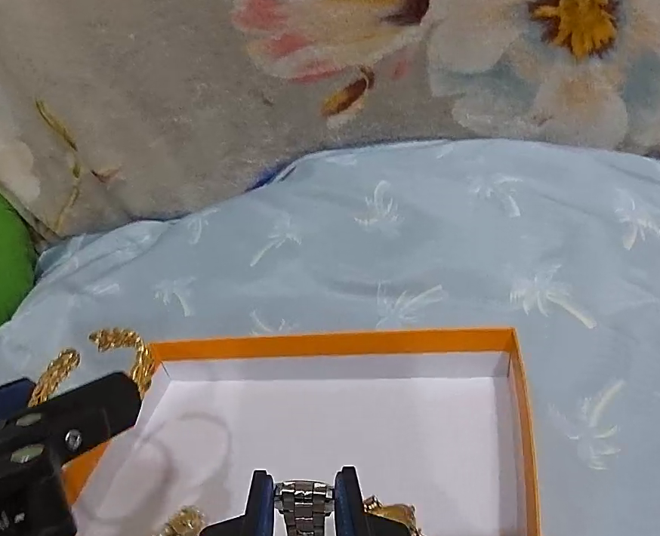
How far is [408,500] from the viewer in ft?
0.578

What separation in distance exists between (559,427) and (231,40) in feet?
1.185

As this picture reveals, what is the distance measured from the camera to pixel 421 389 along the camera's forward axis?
0.751 ft

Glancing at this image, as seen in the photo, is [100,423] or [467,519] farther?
[467,519]

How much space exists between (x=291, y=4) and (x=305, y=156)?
0.476ft

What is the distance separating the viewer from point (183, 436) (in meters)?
0.233

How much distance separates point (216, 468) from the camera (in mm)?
210

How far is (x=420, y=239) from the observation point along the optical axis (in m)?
0.309

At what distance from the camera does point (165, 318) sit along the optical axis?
0.330 meters

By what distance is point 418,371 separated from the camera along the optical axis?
23.3 centimetres

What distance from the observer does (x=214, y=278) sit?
1.161 feet

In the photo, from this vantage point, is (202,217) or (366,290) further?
(202,217)

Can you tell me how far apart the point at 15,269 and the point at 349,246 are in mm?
405

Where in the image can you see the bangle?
(132,340)

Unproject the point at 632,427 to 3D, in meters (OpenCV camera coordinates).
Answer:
(0.143, 0.065, 0.176)

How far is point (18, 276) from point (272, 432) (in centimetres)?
42.3

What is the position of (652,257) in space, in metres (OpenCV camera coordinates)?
(0.206, -0.018, 0.250)

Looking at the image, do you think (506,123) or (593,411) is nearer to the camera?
(593,411)
